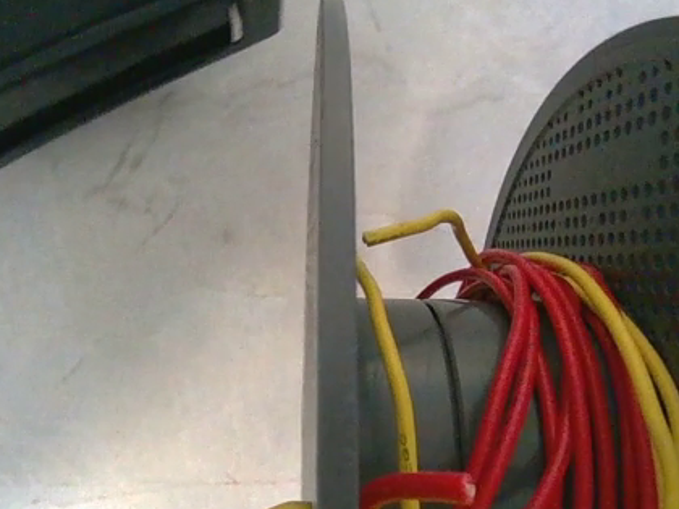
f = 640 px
closest to cam between the point at (2, 330) and the point at (602, 217)?
the point at (602, 217)

Is the point at (540, 55) less than 40 cm from the camera?
yes

How distant is the point at (458, 453) from the point at (602, 217)? Round it.
6 cm

Q: distance between the point at (2, 330) and the point at (71, 7)? Round it.
11 cm

Estimate how far from the lens the point at (495, 97) is. Round it.
28 cm

